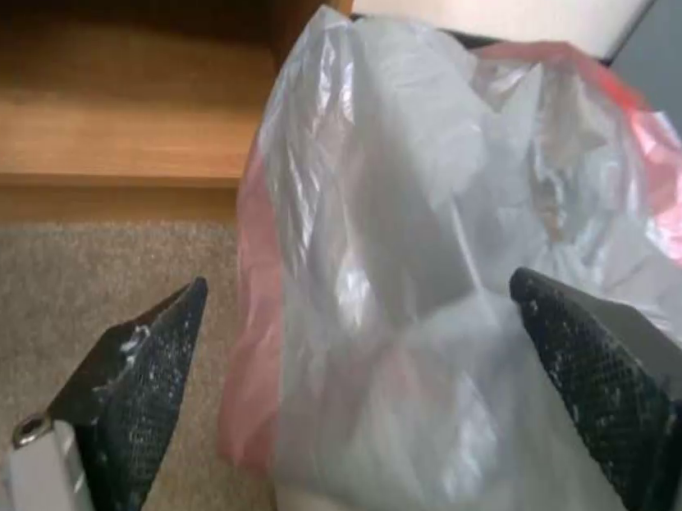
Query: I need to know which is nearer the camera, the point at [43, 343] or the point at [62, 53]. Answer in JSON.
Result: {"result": "point at [43, 343]"}
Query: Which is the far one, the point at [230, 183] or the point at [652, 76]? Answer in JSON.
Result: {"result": "point at [652, 76]"}
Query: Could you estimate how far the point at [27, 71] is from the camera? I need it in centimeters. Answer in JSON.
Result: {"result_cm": 40.8}
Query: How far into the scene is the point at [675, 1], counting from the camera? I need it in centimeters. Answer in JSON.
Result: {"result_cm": 60.1}
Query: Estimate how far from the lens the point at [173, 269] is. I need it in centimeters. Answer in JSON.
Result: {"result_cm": 43.5}
